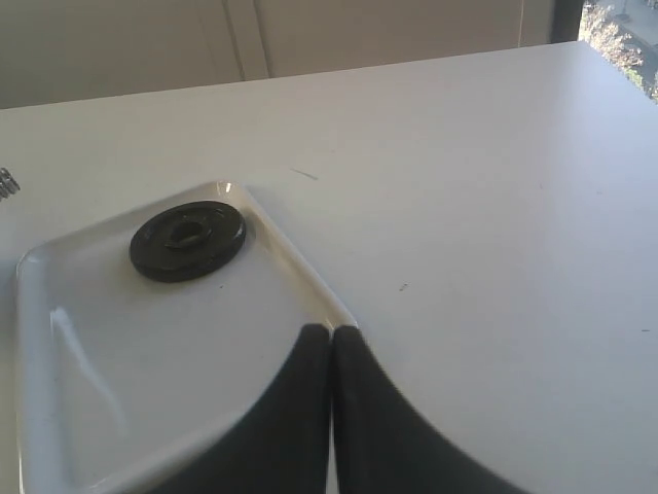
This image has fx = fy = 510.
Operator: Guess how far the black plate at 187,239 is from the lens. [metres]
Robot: 0.419
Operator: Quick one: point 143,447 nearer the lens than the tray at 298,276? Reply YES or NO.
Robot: YES
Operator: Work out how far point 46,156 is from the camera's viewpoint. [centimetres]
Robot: 60.5
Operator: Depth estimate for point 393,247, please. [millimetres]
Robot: 391
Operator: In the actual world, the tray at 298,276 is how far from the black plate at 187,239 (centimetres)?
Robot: 10.5
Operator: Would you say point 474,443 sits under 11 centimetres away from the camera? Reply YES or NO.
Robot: NO
